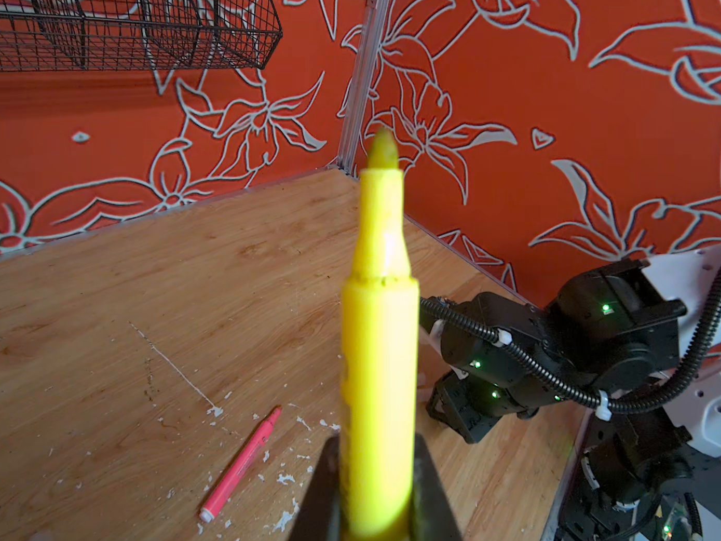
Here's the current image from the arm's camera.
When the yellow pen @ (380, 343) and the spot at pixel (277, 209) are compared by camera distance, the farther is the spot at pixel (277, 209).
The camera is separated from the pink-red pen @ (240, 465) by 37.2 cm.
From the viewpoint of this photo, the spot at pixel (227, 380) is 44.7 cm away.
